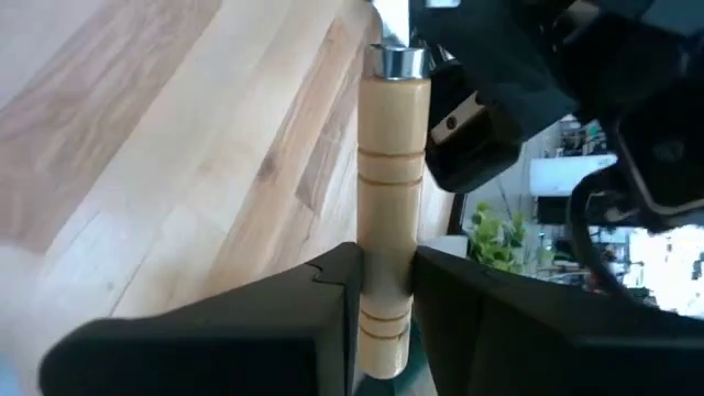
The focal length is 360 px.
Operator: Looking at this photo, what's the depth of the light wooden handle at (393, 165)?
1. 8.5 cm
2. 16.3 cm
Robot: 1
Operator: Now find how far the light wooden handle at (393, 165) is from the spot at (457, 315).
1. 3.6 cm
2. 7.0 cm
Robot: 1
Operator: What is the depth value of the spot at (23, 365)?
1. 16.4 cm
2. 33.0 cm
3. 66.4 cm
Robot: 1
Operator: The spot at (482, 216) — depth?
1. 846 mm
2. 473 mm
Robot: 2
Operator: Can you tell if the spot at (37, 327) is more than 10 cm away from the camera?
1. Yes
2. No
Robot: 1
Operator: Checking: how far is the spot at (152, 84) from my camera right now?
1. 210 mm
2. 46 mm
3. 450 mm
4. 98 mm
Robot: 1
